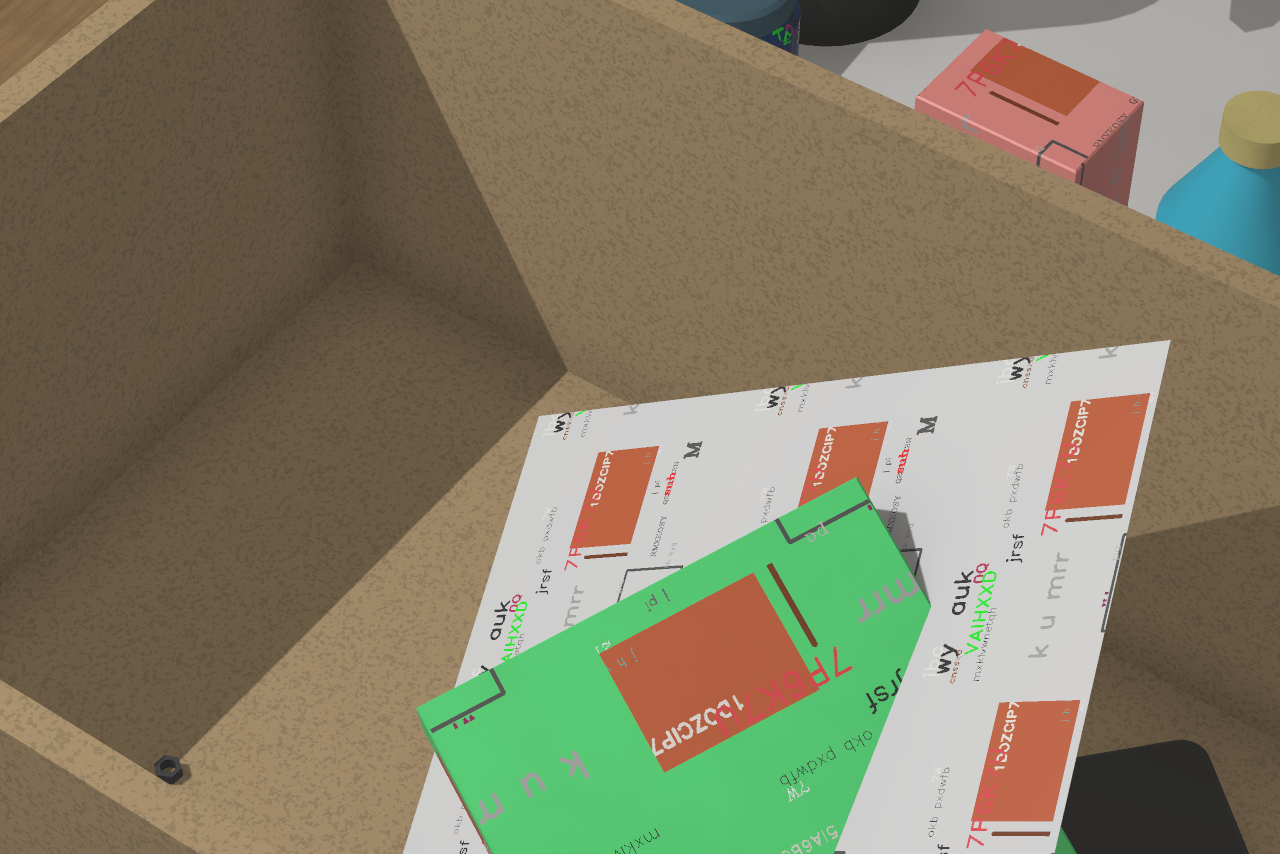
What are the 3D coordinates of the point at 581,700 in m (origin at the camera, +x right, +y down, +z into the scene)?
(-0.020, 0.091, 1.061)

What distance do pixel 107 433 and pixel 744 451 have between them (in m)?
0.288

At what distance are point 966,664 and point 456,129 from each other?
14.76 inches

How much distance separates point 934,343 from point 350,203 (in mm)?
303

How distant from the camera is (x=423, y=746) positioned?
48.47 inches

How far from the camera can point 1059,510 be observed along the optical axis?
1054 millimetres

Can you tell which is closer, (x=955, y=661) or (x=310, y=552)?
(x=955, y=661)

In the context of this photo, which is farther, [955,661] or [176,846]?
[955,661]

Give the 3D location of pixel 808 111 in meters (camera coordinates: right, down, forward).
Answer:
(0.062, -0.116, 1.171)

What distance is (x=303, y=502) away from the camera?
1.316 m

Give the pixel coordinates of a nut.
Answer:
(168, 764)

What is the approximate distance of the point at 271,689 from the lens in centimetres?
125.0

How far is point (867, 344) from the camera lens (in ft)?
4.049

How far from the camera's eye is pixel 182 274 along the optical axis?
1297 mm

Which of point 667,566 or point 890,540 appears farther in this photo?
point 667,566

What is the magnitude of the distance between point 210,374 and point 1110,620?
393mm

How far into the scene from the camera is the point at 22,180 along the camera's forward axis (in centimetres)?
117.7

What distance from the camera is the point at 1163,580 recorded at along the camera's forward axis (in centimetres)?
121.6
